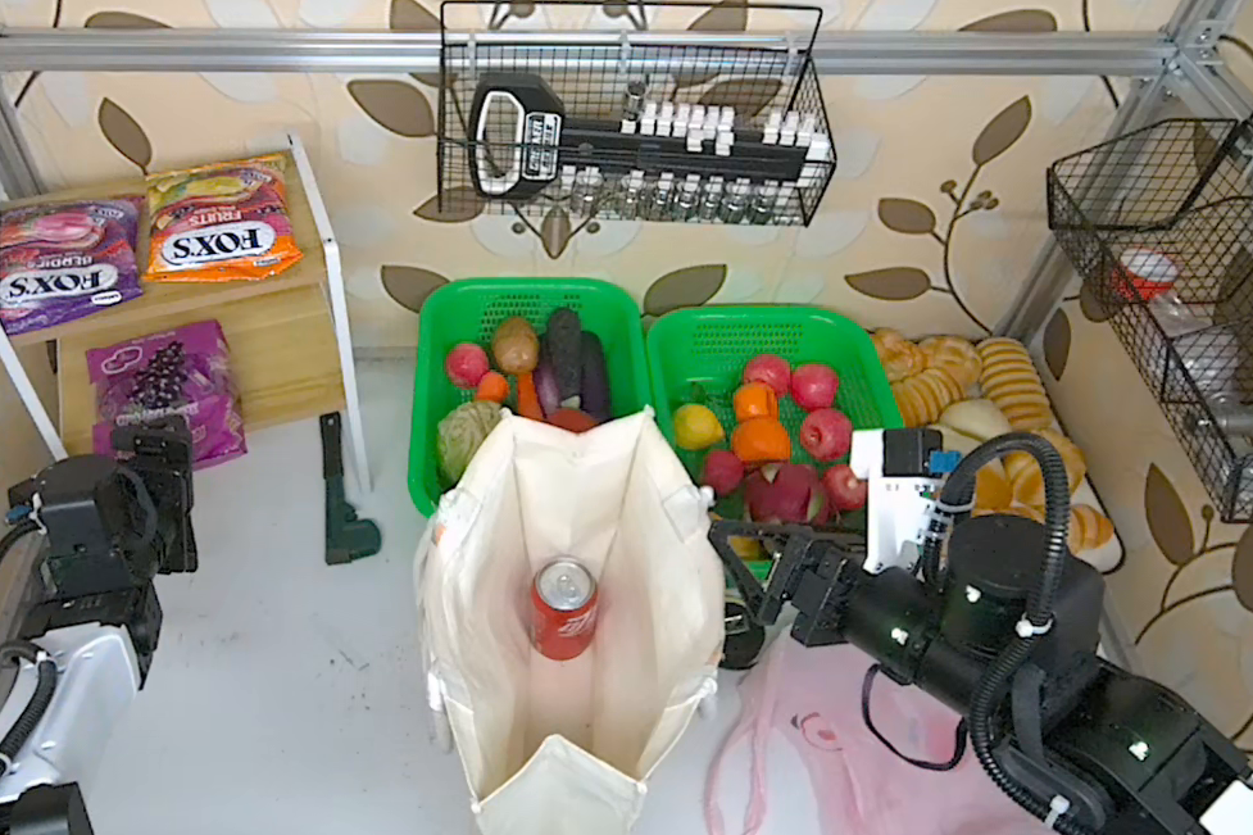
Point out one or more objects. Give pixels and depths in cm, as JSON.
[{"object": "orange Fox's candy bag", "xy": [227, 221], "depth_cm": 82.7}, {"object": "yellow lemon", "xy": [697, 427], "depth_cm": 109.4}, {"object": "orange fruit", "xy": [759, 435], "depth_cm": 107.4}, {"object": "brown potato", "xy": [517, 346], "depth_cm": 113.7}, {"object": "purple Fox's candy bag", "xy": [60, 259], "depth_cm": 81.0}]
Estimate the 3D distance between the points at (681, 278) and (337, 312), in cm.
48.8
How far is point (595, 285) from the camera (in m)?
1.173
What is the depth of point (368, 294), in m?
1.201
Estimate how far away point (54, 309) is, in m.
0.788
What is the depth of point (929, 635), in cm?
55.3
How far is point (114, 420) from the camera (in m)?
0.865
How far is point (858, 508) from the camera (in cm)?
103.1
